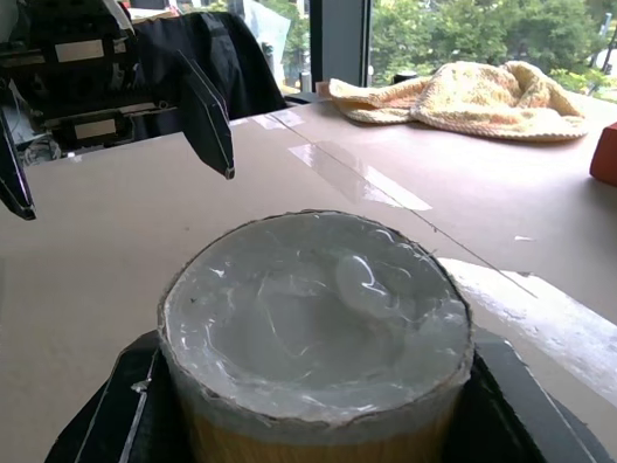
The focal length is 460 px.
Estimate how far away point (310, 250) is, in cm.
8.6
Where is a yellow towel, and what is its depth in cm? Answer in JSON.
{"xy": [512, 102], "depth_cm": 55.3}
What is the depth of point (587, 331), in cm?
27.1
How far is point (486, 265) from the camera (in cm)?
32.9
